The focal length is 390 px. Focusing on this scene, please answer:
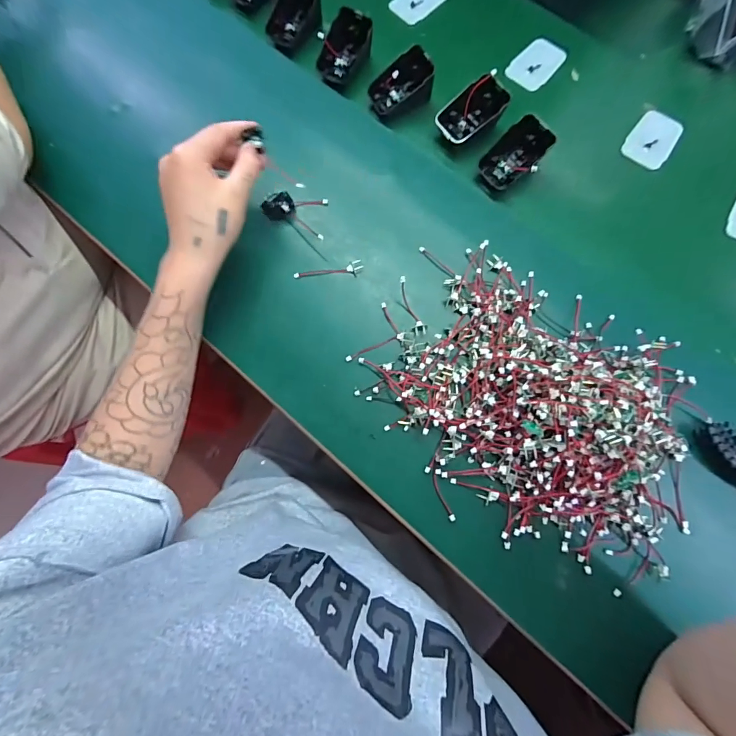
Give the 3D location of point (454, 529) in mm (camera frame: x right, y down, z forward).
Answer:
(74, 137, 340)

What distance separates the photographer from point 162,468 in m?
0.350

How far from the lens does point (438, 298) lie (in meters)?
0.377

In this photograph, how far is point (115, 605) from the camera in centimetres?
20.3

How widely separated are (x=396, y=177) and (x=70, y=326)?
0.444 metres

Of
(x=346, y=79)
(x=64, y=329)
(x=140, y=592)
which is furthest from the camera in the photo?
(x=64, y=329)

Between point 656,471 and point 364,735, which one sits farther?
point 656,471

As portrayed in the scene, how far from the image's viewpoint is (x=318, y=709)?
0.621 feet

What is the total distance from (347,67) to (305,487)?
0.495m

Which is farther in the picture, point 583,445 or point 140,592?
point 583,445

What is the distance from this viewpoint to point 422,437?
0.355 meters

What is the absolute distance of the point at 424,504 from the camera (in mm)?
346

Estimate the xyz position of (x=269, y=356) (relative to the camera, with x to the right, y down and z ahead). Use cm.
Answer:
(-9.6, -1.2, 37.4)

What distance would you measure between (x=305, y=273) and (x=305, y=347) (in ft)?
0.247

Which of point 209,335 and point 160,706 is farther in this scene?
point 209,335

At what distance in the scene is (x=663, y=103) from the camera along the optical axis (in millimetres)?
504

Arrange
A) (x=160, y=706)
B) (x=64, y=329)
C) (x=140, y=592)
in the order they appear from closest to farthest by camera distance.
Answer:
(x=160, y=706), (x=140, y=592), (x=64, y=329)

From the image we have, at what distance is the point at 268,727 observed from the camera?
0.169 m

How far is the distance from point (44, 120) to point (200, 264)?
12.19 inches

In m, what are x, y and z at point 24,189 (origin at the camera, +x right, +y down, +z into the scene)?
(-0.369, -0.192, 0.396)

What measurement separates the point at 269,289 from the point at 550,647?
1.327ft

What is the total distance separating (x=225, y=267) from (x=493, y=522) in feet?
1.122

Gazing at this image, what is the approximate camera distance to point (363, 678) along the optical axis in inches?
9.21
